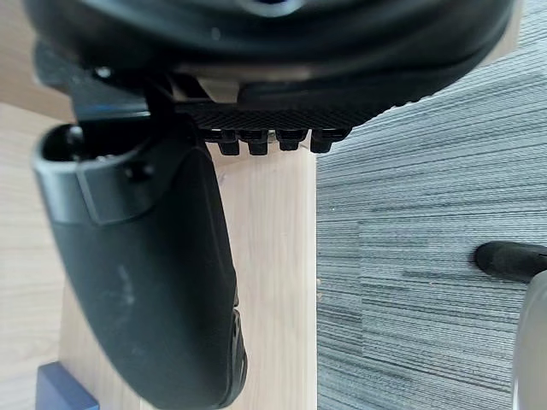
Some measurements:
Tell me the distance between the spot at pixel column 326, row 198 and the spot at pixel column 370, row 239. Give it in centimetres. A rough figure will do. 16
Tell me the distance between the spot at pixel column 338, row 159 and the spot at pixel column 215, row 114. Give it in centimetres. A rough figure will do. 65
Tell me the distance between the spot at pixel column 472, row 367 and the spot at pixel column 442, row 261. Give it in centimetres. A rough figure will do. 20
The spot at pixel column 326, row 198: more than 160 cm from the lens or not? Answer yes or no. no
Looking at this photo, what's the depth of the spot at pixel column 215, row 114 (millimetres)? 72
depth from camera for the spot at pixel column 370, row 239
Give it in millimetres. 621
